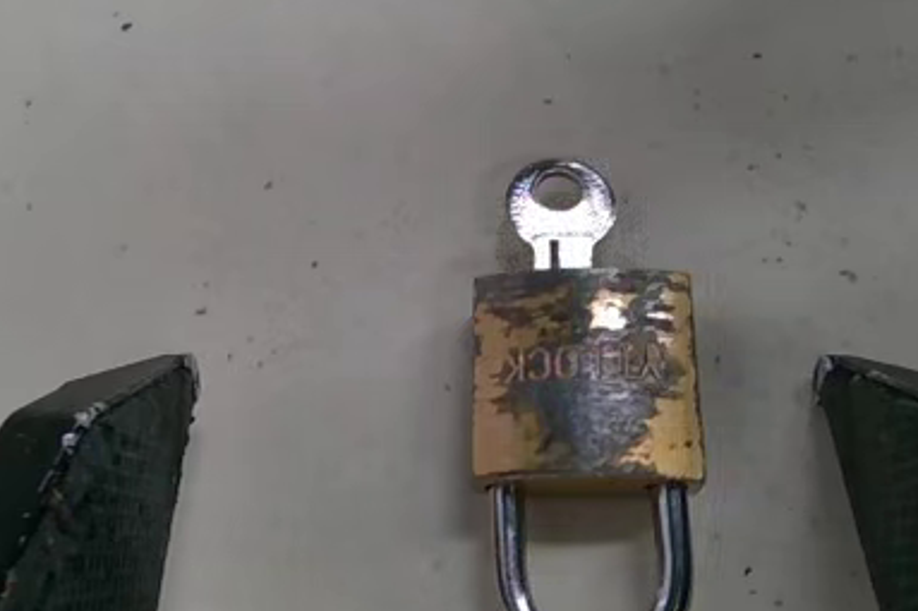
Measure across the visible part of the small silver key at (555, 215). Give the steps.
Actual size ~ 1.2 cm
Opposite edges: (509, 215), (614, 215)
Size in pixels = 614 - 509 = 105 px
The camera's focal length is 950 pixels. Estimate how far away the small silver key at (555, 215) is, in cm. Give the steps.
Depth = focal length * actual size / size in pixels = 950 * 1.2 / 105 = 10.9 cm
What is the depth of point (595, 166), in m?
0.12
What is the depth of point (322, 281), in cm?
11.6
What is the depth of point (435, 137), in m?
0.12
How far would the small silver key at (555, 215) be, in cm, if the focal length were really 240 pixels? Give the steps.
Depth = focal length * actual size / size in pixels = 240 * 1.2 / 105 = 2.7 cm
